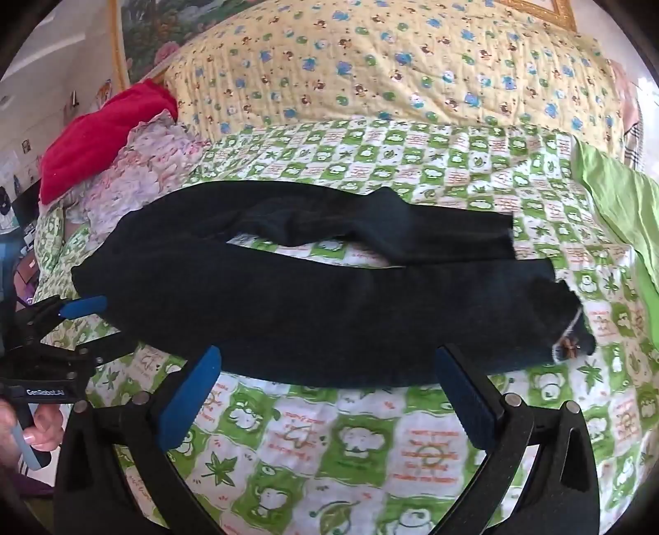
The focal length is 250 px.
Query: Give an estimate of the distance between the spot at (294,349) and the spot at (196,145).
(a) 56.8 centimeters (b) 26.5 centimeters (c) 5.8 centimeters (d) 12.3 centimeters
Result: (a)
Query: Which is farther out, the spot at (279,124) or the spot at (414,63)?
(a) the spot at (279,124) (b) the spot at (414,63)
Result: (a)
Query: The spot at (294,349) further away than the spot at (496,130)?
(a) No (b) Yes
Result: (a)
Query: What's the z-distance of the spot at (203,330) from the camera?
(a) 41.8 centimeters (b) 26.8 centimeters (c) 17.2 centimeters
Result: (c)
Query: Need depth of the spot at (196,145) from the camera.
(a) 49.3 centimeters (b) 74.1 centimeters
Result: (a)
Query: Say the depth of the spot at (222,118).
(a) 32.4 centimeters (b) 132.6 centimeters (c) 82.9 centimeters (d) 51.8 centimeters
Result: (d)
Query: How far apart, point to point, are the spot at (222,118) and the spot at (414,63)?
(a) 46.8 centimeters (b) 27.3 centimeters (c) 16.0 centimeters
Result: (a)
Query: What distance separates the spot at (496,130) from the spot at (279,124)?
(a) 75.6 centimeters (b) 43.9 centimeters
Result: (b)
